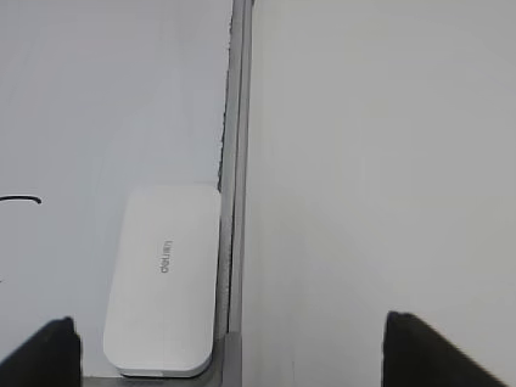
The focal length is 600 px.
In which direction and by how much should the end effector translate sideways to align with the eraser near (x=162, y=281)? Report lengths in mm. Answer in JSON. Count left as positive.
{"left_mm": 38}
Approach-axis distance from fingertips to the eraser near (x=162, y=281), please. Report lengths in mm. Answer in JSON.
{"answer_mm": 229}
